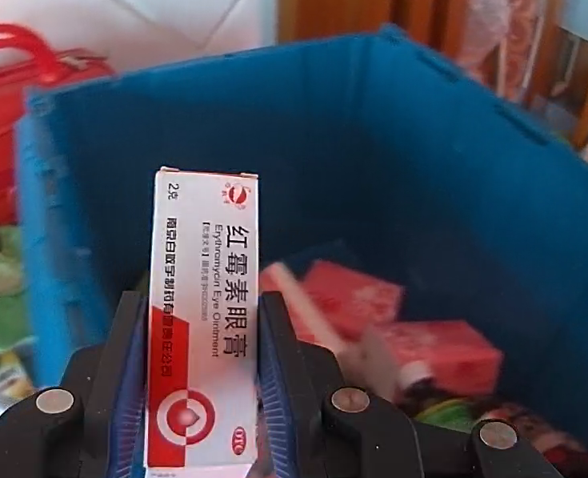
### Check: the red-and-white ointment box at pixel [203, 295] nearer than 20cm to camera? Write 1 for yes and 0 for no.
1

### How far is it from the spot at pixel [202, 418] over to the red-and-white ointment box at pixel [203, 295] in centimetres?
3.0

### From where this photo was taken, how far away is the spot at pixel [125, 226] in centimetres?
52.7

